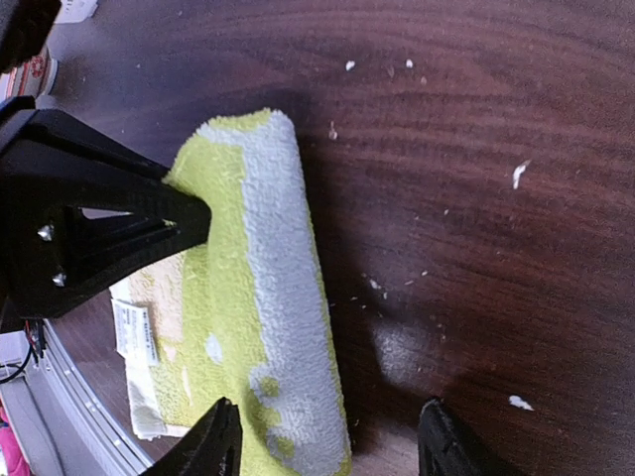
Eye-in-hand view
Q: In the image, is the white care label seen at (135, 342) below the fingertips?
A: No.
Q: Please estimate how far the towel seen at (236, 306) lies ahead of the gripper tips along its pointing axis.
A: 16 millimetres.
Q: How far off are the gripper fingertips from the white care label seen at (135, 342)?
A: 109 millimetres.
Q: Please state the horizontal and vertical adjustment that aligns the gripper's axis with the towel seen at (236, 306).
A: Left by 27 millimetres and up by 30 millimetres.
